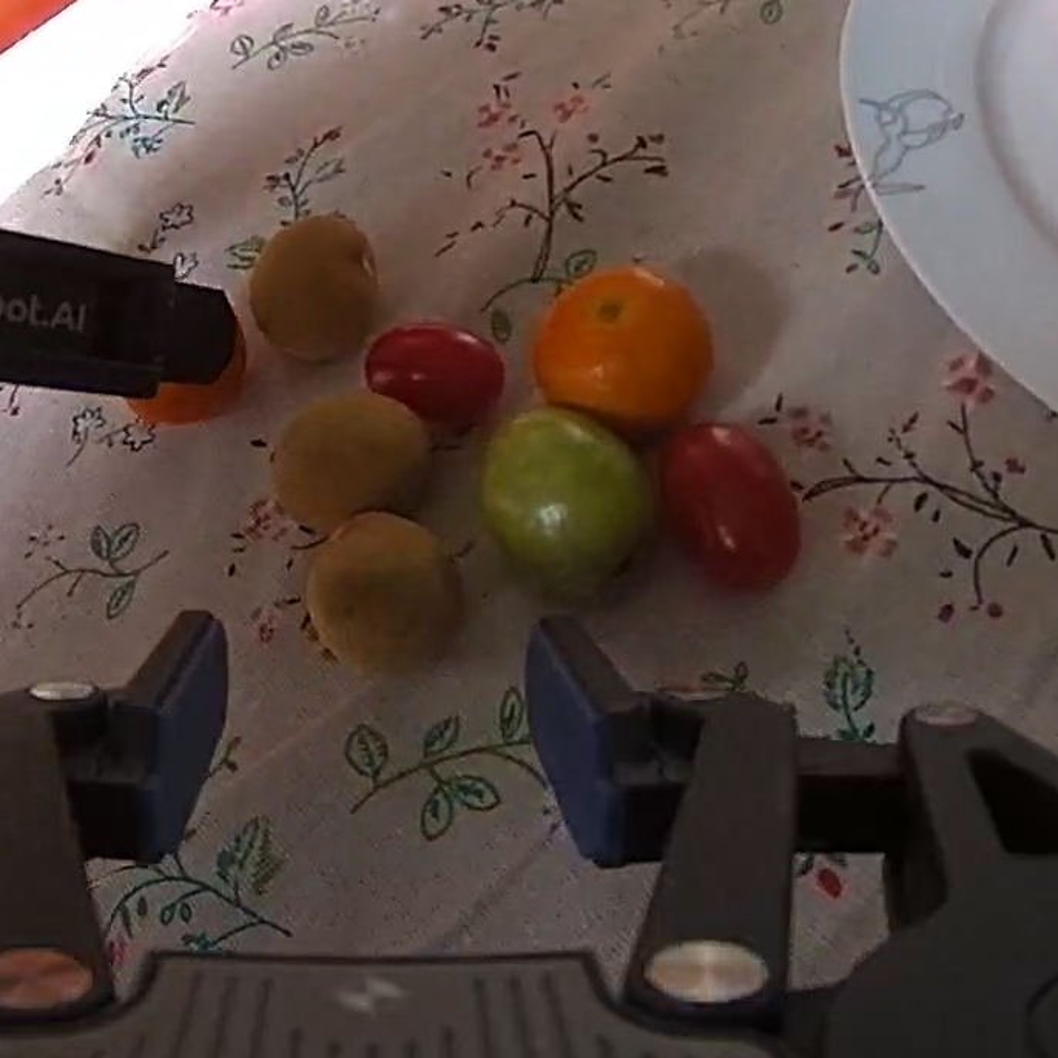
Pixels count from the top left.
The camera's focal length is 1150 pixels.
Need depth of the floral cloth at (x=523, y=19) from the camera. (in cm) Depth: 29.4 cm.
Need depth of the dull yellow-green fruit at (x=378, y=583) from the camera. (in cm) Depth: 18.5 cm.
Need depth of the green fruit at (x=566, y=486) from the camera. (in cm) Depth: 18.2 cm.
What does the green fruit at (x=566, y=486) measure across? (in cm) That'd be about 2.9 cm.
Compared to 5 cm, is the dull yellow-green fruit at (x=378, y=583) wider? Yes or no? no
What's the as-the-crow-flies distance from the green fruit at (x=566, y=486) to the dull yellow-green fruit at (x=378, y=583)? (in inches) Somewhere around 1.3 in.
